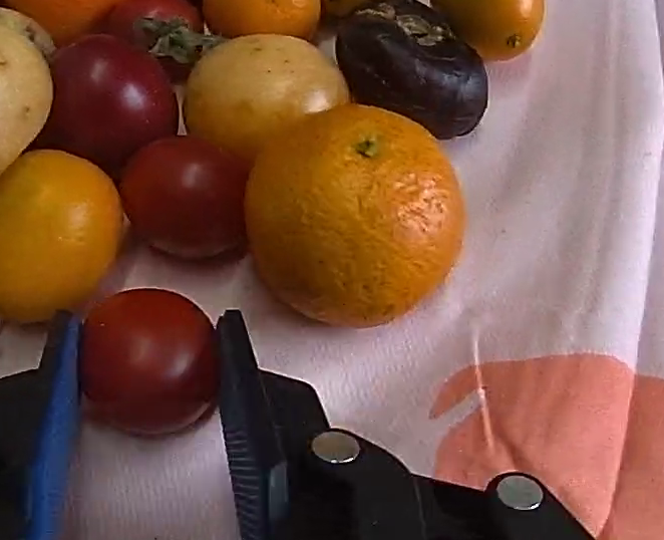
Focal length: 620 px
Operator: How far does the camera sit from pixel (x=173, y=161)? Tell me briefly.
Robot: 13.3 centimeters.
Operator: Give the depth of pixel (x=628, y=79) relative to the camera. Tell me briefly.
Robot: About 18.0 centimeters.
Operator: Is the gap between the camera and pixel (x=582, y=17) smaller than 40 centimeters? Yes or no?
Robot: Yes
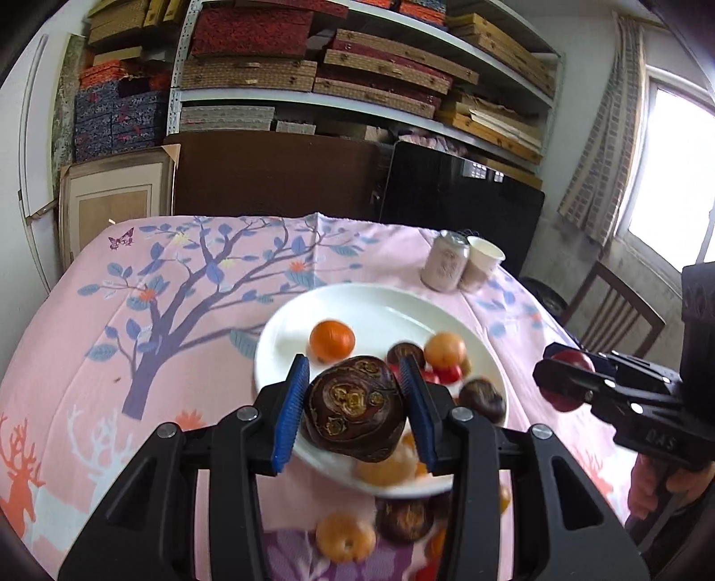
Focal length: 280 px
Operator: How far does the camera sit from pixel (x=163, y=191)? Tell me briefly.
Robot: 81.3 centimeters.
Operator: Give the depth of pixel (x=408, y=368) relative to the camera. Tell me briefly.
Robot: About 10.7 centimeters.
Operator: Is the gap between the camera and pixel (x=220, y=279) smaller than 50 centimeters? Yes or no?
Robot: Yes
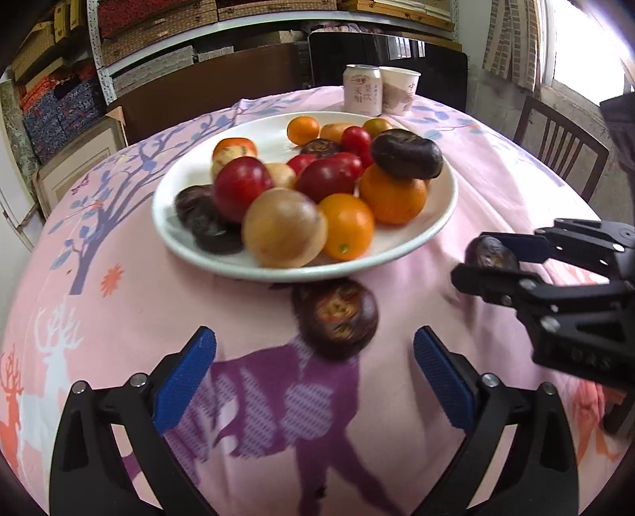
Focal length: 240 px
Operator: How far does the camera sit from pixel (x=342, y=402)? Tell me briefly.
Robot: 10.5 centimeters.
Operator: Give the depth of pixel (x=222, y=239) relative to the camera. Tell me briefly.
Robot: About 14.2 centimeters.
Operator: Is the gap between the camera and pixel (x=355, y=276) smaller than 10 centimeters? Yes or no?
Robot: No
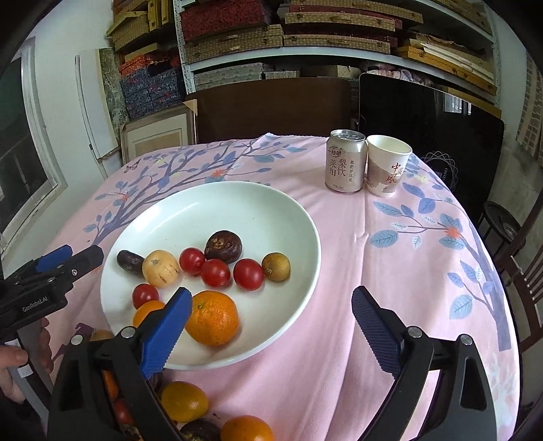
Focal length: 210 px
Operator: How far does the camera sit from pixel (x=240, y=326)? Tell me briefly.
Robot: 17.0 centimeters.
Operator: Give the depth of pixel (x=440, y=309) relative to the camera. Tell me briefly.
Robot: About 14.5 centimeters.
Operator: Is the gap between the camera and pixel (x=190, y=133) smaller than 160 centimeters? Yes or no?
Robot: Yes
